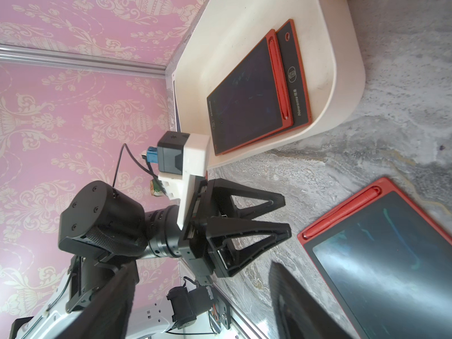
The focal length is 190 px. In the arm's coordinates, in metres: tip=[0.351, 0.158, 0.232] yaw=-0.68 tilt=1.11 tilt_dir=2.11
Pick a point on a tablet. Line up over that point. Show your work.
Tablet: pixel (395, 269)
Where the gripper would land: (391, 204)
Error right in the picture ~ 0.008 m
Error up in the picture ~ -0.063 m
Picture right, in the arm's axes = (cos(yaw), sin(yaw)) = (cos(-0.68), sin(-0.68)) = (0.778, -0.629)
Picture up, in the arm's axes = (-sin(yaw), cos(yaw)) = (0.629, 0.778)
Move = error right * picture right + error up * picture up = 0.008 * (0.778, -0.629) + (-0.063) * (0.629, 0.778) = (-0.033, -0.054) m
New position = tip + move = (0.351, 0.158) + (-0.033, -0.054) = (0.318, 0.104) m
Length of the move = sqrt((-0.033)**2 + (-0.054)**2) = 0.063 m
Lined up before the move (within 0.02 m)? 0.063 >= 0.02, so no
